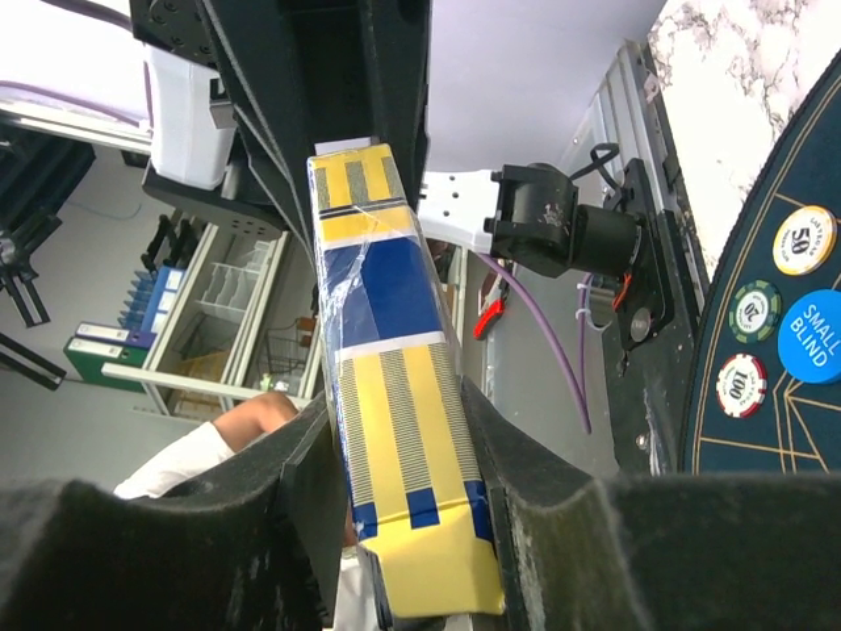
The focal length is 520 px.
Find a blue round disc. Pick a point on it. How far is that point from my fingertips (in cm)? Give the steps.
Where the fingertips would meet: at (404, 387), depth ≈ 14.9 cm
Blue round disc: at (810, 329), depth ≈ 27.5 cm
Ahead = object depth - fingertip depth = 27.5 - 14.9 = 12.6 cm
Right of the fingertips ≈ 21.4 cm
Down from the fingertips ≈ -1.4 cm
Distance = √(ahead² + right² + down²) = √(12.6² + 21.4² + (-1.4)²) = 24.9 cm
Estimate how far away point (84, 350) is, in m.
2.10
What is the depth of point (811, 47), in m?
0.33
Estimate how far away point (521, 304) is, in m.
0.84
